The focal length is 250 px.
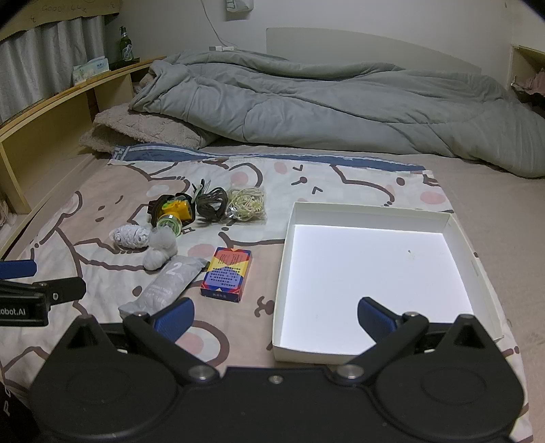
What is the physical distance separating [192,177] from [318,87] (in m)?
0.551

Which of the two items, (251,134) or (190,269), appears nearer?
(190,269)

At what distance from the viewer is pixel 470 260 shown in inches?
13.27

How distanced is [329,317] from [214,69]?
0.930 metres

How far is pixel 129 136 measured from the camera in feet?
2.311

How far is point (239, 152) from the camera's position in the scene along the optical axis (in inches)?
29.81

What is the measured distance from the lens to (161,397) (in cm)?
4.3

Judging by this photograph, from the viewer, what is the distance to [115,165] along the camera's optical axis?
647 millimetres

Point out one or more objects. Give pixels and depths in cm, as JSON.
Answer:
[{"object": "rumpled grey duvet", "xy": [340, 101], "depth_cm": 72.2}, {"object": "grey toilet seat cushion pack", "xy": [166, 284], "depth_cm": 34.4}, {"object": "colourful card box", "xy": [227, 274], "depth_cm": 36.9}, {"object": "patterned roll", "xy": [131, 237], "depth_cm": 42.0}, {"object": "yellow headlamp", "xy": [173, 213], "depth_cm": 47.3}, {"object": "shallow white box", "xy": [368, 209], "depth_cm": 43.8}]

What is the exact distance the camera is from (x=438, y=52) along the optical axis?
0.825 metres

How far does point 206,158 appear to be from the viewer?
0.698 metres

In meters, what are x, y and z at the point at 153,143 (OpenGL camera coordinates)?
(-0.388, 0.289, -0.683)

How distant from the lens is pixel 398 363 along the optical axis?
5.5 centimetres

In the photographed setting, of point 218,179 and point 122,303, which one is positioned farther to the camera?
point 218,179

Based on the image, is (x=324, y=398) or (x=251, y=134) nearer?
(x=324, y=398)

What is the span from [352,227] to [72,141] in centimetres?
119.3

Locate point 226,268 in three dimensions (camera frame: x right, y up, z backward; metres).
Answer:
(-0.078, -0.048, -0.380)

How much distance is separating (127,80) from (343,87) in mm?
924
